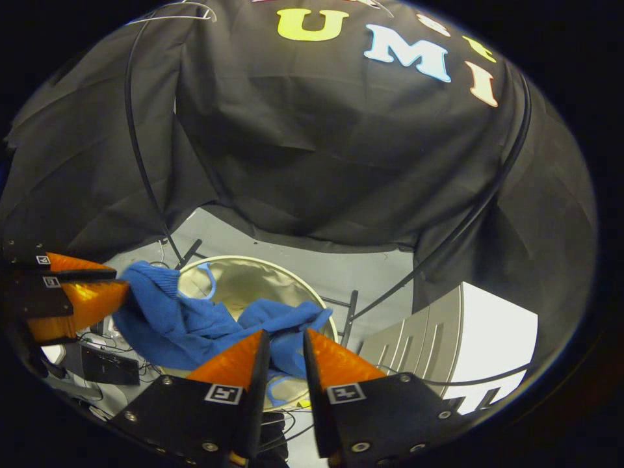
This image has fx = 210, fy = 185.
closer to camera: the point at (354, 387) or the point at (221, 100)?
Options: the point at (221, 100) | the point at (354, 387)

the point at (354, 387)

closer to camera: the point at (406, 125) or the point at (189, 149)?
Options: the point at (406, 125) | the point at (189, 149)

the point at (406, 125)

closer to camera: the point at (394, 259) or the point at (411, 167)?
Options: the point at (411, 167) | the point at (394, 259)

the point at (411, 167)

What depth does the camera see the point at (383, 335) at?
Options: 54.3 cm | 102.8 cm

54.3 cm

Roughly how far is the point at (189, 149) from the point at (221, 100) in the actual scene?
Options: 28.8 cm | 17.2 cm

28.8 cm

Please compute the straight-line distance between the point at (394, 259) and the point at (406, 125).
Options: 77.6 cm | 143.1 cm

77.6 cm

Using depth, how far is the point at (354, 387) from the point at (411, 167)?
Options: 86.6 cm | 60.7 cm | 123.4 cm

86.6 cm

